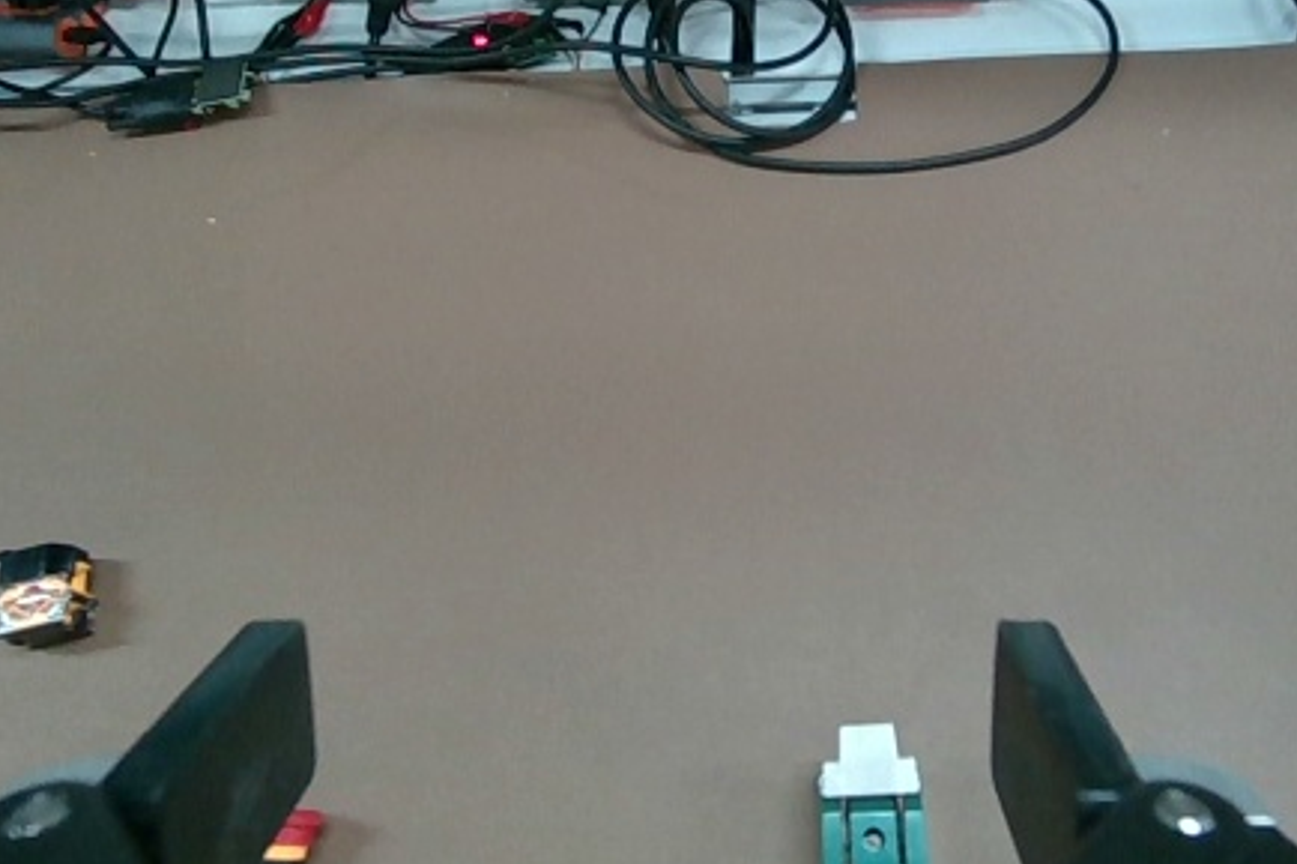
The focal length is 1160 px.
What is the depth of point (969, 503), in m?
0.566
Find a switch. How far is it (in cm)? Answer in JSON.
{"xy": [874, 850], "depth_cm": 45.1}
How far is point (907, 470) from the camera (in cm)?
57.7
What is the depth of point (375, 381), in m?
0.623
